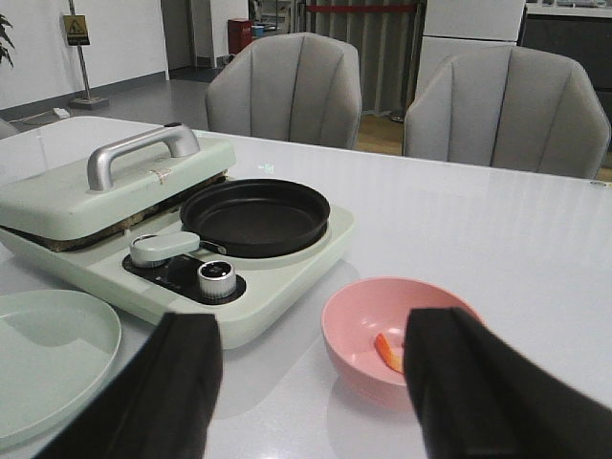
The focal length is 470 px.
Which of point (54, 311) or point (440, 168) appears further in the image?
point (440, 168)

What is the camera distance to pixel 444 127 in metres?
1.231

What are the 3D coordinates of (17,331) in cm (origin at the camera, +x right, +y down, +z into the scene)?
(-26.4, 10.4, 43.9)

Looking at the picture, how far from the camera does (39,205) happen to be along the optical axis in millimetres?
456

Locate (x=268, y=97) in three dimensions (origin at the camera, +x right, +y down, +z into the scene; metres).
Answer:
(-0.105, -0.365, 1.416)

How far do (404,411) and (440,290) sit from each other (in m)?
0.107

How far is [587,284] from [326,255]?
1.002 ft

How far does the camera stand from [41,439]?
13.26 inches

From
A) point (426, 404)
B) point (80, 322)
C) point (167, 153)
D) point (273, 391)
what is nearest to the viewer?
point (426, 404)

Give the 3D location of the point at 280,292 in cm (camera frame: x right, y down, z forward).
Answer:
(-2.0, 6.4, 41.1)

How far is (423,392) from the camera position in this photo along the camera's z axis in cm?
9.0

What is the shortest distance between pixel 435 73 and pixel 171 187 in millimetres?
934

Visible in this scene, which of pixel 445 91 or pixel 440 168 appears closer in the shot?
pixel 440 168

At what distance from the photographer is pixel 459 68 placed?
4.004 ft

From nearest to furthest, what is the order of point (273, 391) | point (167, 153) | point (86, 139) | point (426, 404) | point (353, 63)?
point (426, 404), point (273, 391), point (167, 153), point (86, 139), point (353, 63)

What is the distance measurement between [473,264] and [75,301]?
442mm

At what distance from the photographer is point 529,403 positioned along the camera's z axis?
6.6 centimetres

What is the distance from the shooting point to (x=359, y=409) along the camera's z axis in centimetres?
37.3

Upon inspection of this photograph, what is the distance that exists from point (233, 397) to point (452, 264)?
314 mm

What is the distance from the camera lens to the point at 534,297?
0.512 metres

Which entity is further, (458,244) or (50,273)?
(458,244)

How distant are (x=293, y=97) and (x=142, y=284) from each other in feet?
3.573

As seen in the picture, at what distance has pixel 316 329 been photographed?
45.4 centimetres
